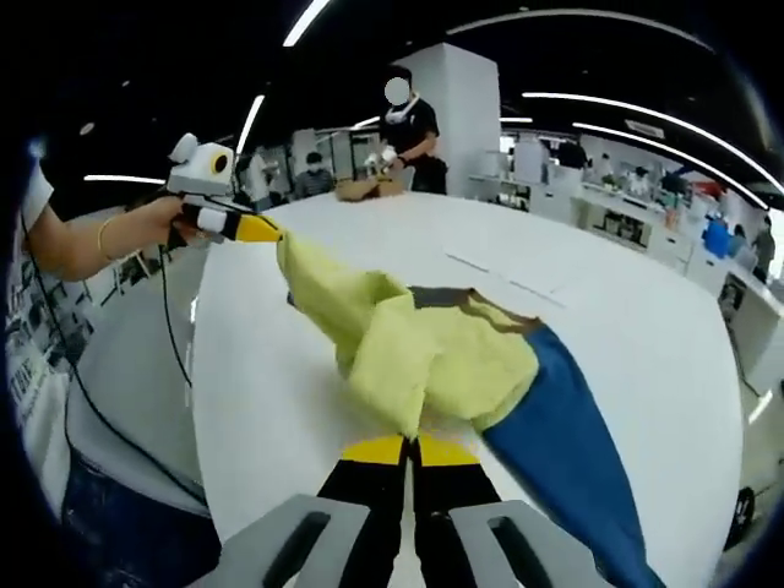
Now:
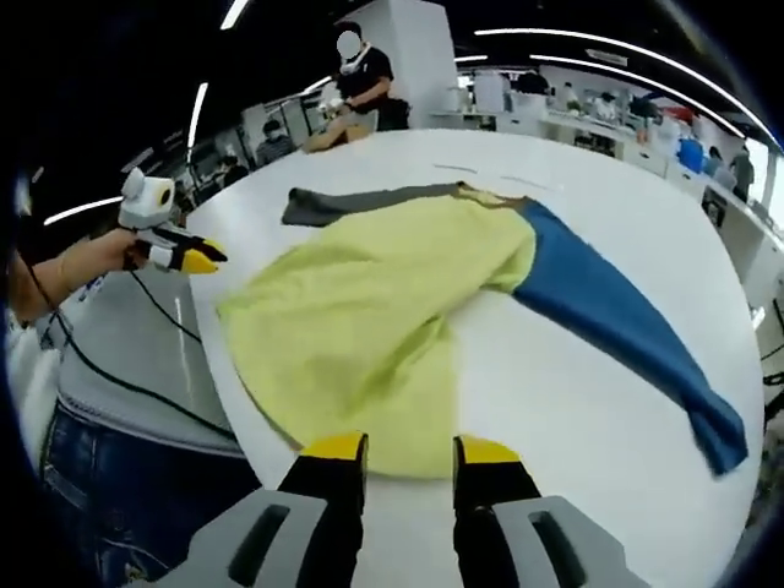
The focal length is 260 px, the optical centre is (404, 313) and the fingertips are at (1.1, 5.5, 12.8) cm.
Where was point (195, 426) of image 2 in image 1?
[170, 485]
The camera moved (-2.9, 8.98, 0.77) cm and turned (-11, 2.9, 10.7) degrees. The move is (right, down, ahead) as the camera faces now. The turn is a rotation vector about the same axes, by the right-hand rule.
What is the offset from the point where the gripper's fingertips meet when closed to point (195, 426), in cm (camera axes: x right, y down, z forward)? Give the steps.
Same point in image 1: (170, 485)
Lens distortion: too large to triangulate
Depth ≈ 15.0 cm
Right of the camera ≈ -17.6 cm
Down from the camera ≈ 9.6 cm
From the fingertips = (right, down, depth) - fingertips = (-17.6, 9.6, 15.0) - (1.1, 5.5, 12.8) = (-18.7, 4.1, 2.2) cm
If I closed now, would that point be between the fingertips? no
